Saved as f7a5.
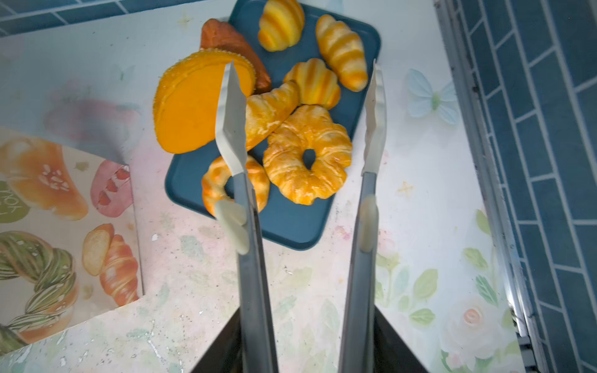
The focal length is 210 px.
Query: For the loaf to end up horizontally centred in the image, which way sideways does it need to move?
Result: right
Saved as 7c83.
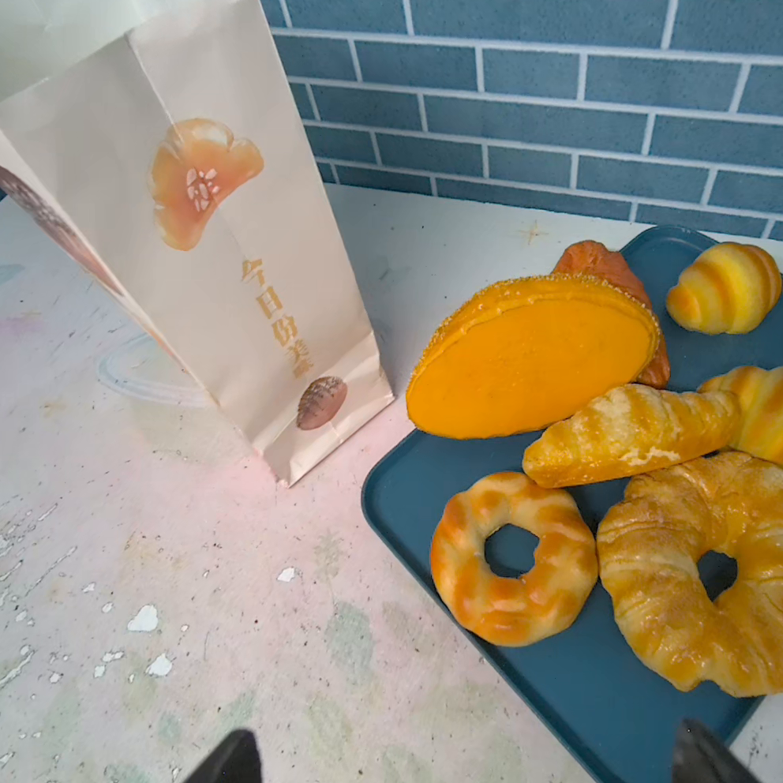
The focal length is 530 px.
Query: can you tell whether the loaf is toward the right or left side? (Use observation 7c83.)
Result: right
